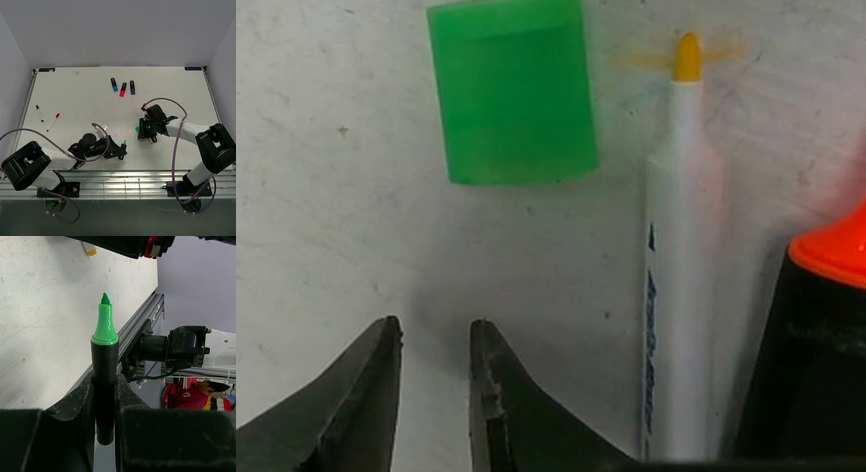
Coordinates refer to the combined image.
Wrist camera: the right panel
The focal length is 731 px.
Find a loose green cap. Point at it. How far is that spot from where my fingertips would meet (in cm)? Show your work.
Where the fingertips would meet: at (431, 338), depth ≈ 14.9 cm
Loose green cap: at (509, 88), depth ≈ 12.2 cm
Forward = object depth − fingertip depth = 12.2 − 14.9 = -2.7 cm
Right of the fingertips ≈ 1.4 cm
Down from the fingertips ≈ -4.5 cm
Total distance = √(forward² + right² + down²) = √((-2.7)² + 1.4² + (-4.5)²) = 5.4 cm
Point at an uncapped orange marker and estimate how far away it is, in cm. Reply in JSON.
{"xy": [862, 320], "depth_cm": 11.0}
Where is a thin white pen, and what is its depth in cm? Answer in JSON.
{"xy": [683, 266], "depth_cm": 12.8}
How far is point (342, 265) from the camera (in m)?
0.163
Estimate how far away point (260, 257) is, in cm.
17.1
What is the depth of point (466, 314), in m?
0.156
